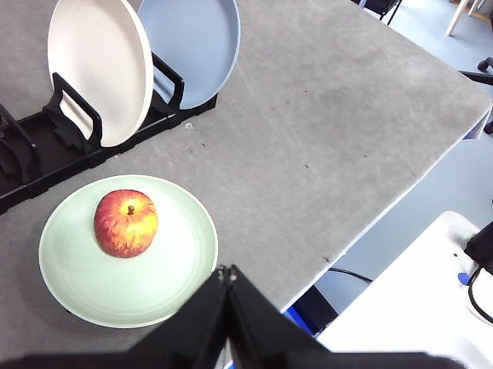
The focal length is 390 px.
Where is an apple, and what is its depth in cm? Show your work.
Location: (124, 218)
Edge pixels: (126, 190), (126, 257)
Span in pixels = 257 − 190 = 67 px
Real span ≈ 7.7 cm
Distance = focal length × real span ÷ span in pixels = 390 × 7.7 ÷ 67 = 44.8 cm
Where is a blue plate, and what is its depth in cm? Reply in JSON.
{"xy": [192, 30], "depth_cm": 58.5}
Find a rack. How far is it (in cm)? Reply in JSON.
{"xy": [3, 161], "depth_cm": 49.4}
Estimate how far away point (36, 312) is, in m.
0.413
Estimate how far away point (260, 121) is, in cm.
64.4
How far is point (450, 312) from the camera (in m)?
0.506
